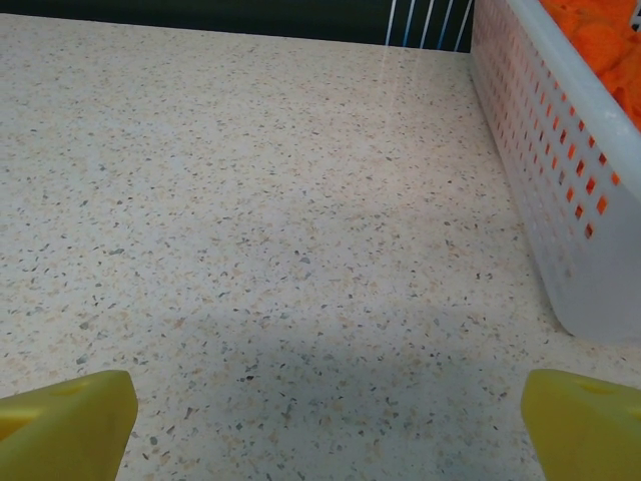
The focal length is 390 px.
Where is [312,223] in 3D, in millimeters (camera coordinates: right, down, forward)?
(-5, -12, 230)

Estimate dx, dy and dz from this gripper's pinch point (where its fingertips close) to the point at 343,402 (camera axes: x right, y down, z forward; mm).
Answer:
(8, 32, 73)

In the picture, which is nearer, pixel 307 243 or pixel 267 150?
pixel 307 243

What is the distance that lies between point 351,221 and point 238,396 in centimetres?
11.6

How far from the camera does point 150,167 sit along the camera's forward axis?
254 mm

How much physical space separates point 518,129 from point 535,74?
0.037 meters

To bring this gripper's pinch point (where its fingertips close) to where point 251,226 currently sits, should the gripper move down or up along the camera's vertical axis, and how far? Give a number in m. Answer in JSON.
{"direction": "up", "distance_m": 0.045}

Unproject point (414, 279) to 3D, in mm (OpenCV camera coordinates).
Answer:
(49, 18, 210)

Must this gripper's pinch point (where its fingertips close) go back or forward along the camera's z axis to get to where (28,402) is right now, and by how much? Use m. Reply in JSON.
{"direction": "back", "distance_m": 0.019}

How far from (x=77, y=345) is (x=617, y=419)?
0.194 meters

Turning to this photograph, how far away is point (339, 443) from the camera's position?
15.6cm

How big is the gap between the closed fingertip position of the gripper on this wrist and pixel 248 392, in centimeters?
8.5

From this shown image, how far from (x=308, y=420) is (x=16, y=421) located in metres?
0.111

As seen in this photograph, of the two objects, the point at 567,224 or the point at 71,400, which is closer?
the point at 71,400

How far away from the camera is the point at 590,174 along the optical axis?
0.510ft

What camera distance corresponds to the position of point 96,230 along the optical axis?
0.712 ft

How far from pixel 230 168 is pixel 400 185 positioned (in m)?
0.112

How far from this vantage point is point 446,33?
40.1 cm

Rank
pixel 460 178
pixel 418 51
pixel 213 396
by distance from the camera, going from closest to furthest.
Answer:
1. pixel 213 396
2. pixel 460 178
3. pixel 418 51

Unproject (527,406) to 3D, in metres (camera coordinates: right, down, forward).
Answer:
(0.049, 0.038, 0.092)

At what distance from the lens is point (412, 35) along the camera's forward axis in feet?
1.329

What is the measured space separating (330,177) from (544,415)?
0.196 m

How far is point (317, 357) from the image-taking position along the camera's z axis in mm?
178

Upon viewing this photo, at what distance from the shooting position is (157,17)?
40.2 cm

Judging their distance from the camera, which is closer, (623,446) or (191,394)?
(623,446)

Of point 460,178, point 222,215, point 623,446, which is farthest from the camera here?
point 460,178

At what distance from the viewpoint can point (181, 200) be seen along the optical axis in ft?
0.774
